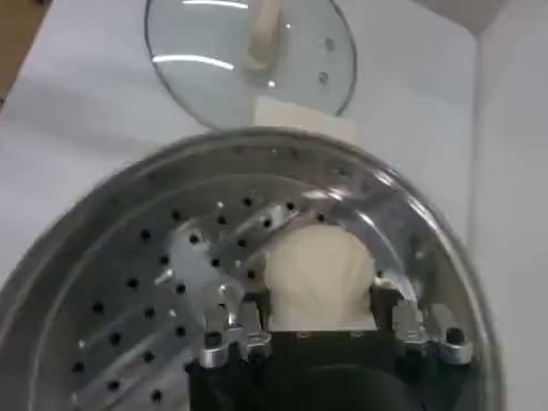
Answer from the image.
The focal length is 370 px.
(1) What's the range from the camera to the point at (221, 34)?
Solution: 49.2 centimetres
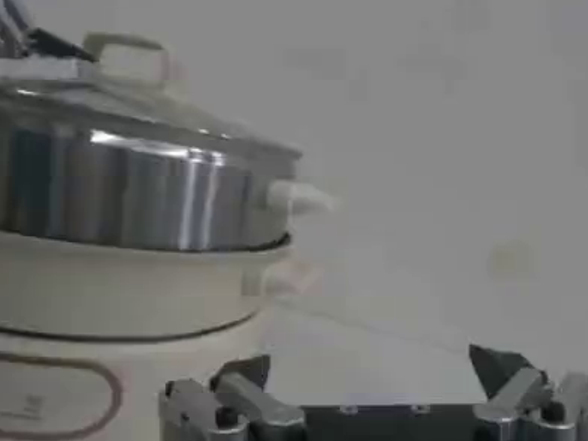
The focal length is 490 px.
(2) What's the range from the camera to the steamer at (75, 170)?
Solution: 27.5 centimetres
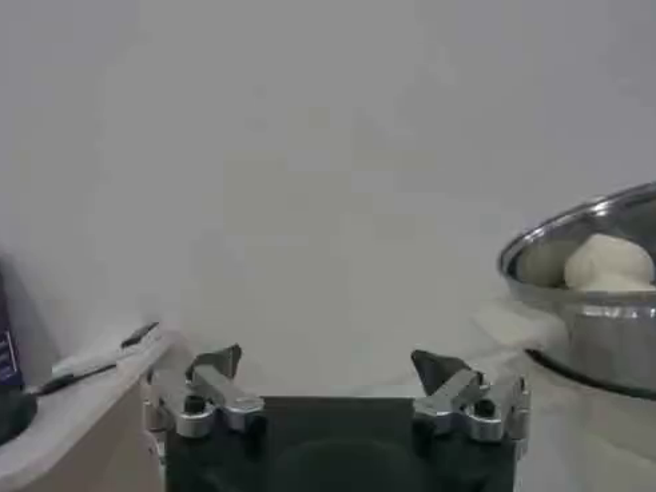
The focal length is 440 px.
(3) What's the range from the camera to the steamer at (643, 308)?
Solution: 27.2 centimetres
